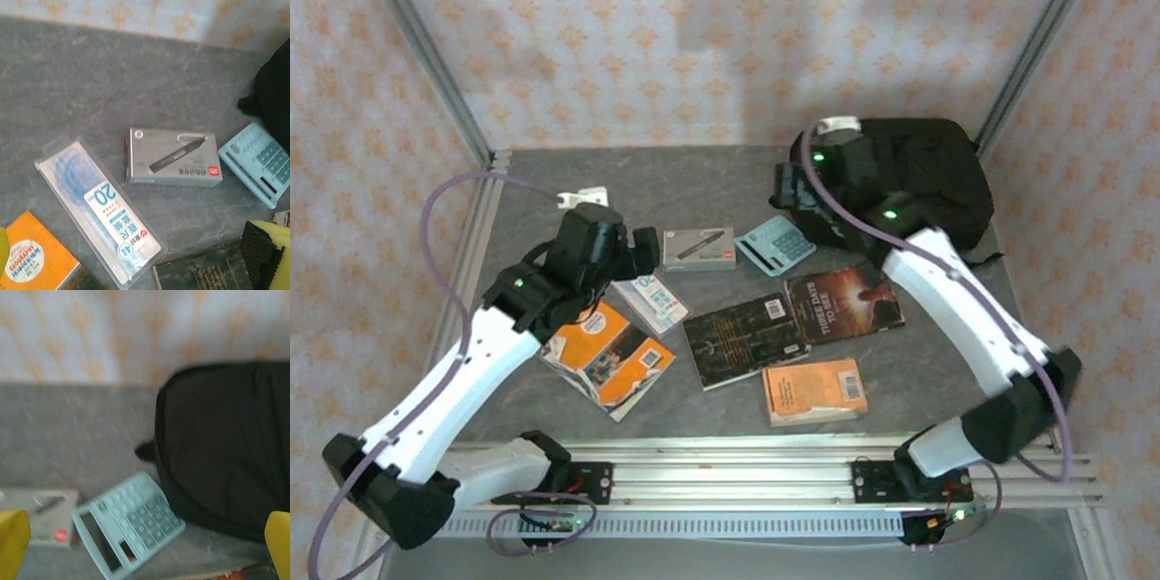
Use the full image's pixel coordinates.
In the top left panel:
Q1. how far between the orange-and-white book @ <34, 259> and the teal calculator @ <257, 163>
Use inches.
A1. Approx. 15.0 inches

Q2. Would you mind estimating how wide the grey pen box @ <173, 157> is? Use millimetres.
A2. Approx. 88 millimetres

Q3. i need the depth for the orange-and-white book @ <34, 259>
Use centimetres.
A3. Approx. 31.0 centimetres

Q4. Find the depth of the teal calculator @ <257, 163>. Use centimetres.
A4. Approx. 40.5 centimetres

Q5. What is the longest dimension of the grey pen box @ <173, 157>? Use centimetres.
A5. Approx. 15.0 centimetres

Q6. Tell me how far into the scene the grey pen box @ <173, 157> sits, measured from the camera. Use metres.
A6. Approx. 0.374 metres

